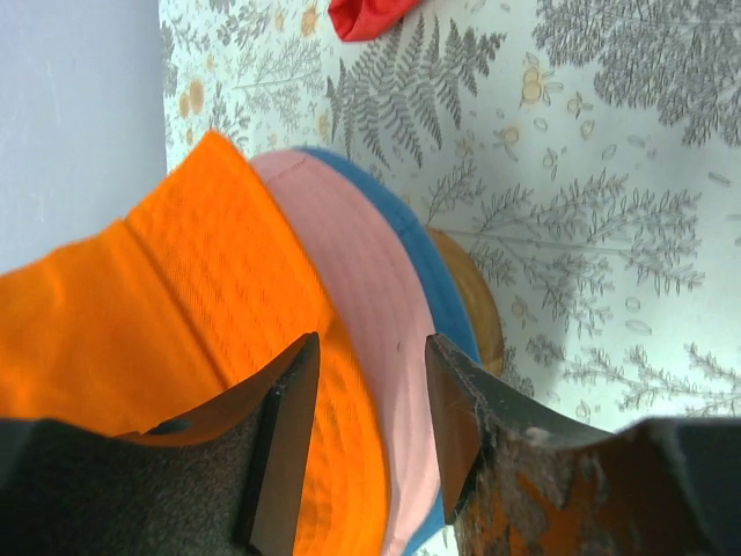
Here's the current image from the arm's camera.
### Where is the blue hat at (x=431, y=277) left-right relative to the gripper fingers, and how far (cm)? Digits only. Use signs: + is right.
2.5

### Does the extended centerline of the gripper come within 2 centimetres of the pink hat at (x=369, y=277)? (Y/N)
Y

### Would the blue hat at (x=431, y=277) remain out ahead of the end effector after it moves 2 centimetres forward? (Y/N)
Y

